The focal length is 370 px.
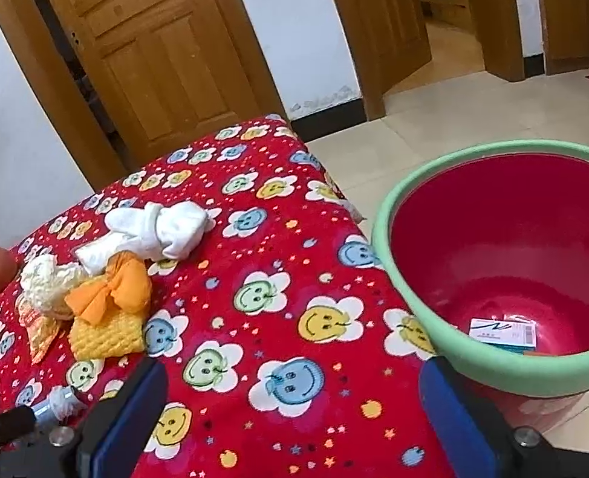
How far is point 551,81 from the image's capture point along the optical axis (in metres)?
1.55

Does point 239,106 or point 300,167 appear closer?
point 300,167

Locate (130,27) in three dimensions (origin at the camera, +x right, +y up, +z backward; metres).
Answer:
(-0.784, 1.037, -1.460)

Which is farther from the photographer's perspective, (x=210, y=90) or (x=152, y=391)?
(x=210, y=90)

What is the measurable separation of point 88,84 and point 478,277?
2086 mm

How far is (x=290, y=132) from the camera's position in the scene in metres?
0.44

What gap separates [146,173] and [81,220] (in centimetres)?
11.3

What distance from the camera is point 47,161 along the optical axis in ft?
4.77

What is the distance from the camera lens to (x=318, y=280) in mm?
231

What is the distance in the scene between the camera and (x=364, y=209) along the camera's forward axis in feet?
3.91

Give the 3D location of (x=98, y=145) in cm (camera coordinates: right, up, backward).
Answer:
(-95.9, 47.2, -161.3)

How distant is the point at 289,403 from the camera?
172mm

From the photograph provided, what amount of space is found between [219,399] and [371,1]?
2047 millimetres

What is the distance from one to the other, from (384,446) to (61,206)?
75.64 inches

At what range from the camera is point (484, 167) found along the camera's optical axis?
327 mm

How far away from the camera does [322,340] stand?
196 mm

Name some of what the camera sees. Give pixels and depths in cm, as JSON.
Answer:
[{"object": "small white-and-blue carton", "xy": [503, 330], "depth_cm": 39.7}]

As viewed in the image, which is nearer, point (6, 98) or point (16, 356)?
point (16, 356)
